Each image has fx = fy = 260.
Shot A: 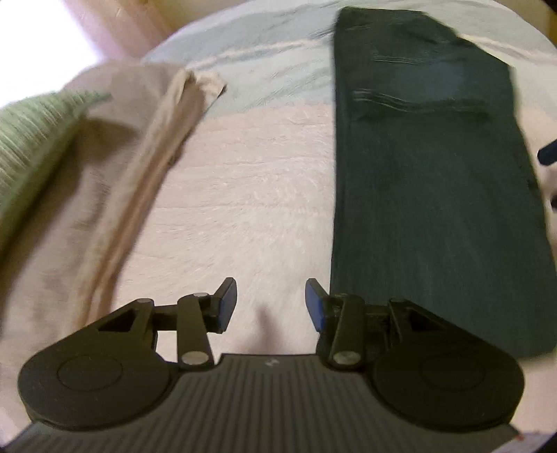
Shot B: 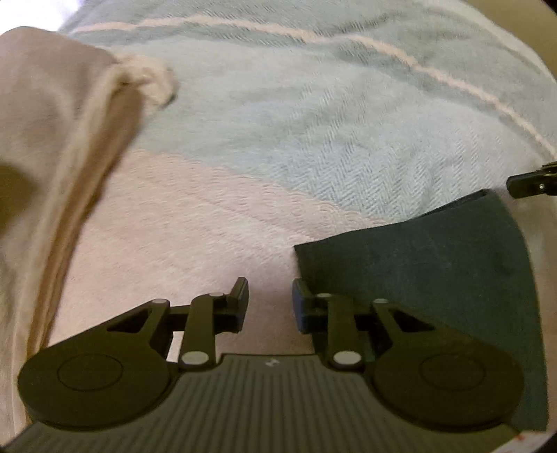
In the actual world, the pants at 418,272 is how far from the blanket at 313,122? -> roughly 16.9 centimetres
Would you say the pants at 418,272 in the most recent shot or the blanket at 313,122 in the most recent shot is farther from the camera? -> the blanket
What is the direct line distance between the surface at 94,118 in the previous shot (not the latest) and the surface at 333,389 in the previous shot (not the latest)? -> roughly 37.0 centimetres
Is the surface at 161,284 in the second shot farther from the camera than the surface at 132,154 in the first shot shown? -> no
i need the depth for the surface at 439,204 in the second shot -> roughly 20.8 centimetres
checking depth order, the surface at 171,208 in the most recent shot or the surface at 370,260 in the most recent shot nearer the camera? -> the surface at 370,260 in the most recent shot
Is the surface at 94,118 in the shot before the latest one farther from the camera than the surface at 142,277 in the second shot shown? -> yes
